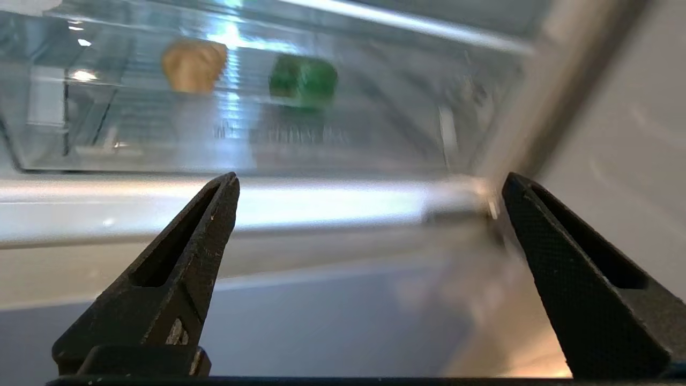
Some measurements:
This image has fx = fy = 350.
Input: For a two-finger grasp, how wide is the pepper at column 303, row 81? Report lengths in cm.
Output: about 5.7cm
Input: What's the depth to the potato at column 193, row 64? Report lengths in cm.
Output: about 26.1cm
Input: Guess how far the drawer at column 134, row 134 is from the lens. Report lengths in cm.
Output: about 27.6cm
